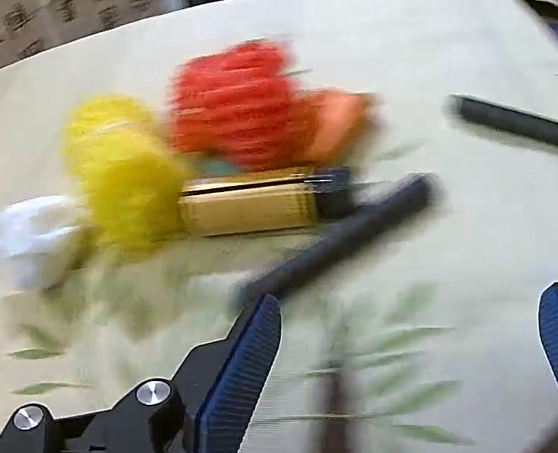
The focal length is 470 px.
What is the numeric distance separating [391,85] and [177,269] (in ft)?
0.49

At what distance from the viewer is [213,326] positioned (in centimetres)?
17.4

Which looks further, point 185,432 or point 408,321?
point 408,321

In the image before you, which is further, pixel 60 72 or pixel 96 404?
pixel 60 72

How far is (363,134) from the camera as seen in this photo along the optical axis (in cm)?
22.2

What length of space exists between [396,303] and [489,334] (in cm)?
3.4

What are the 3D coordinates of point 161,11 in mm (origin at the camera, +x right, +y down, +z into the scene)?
(-343, -550, 1137)

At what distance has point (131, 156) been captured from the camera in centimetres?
18.4

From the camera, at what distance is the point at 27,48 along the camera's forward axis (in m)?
0.93

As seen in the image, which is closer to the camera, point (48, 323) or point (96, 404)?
point (96, 404)

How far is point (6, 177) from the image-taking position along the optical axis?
0.924 ft

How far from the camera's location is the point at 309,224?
187 millimetres

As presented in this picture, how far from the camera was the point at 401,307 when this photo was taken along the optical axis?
0.524 feet

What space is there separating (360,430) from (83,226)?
0.15m

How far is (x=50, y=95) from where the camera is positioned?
344mm

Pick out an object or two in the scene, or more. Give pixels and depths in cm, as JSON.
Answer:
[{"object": "black tube", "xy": [336, 239], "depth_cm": 17.5}, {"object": "gold tube", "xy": [249, 205], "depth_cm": 18.4}, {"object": "flowered tablecloth", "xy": [478, 31], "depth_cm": 26.5}]

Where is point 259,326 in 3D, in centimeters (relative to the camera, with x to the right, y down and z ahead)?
(-0.5, 2.2, 10.4)

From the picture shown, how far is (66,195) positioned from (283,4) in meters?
0.23
